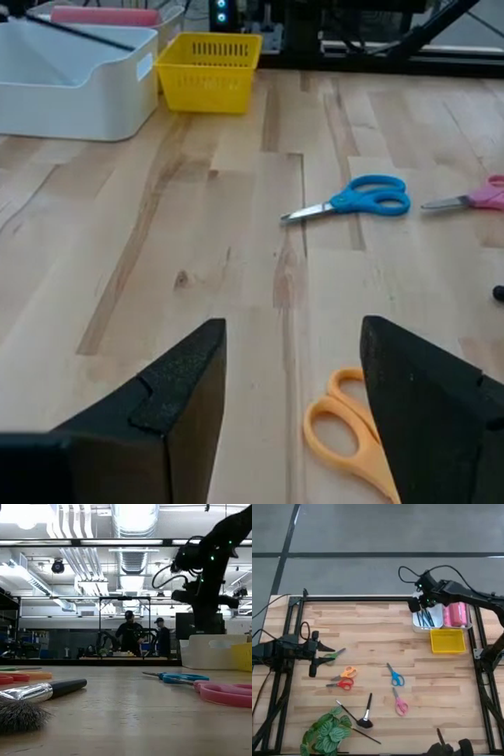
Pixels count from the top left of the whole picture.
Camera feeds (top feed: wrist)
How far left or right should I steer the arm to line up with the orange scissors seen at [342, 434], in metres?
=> Looks like 0.032 m to the right.
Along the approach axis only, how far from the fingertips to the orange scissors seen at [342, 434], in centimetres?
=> Roughly 8.2 cm ahead of the tips.
